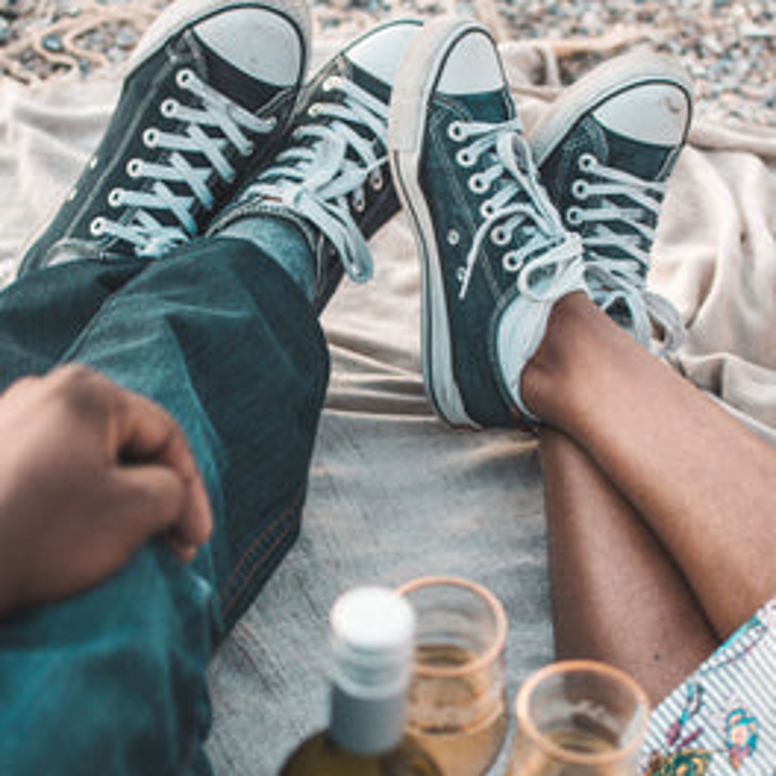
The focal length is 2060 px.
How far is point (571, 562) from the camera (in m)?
1.35
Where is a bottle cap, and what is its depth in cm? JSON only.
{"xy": [371, 642], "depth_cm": 88.0}
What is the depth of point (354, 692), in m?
0.90
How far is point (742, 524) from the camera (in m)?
1.27
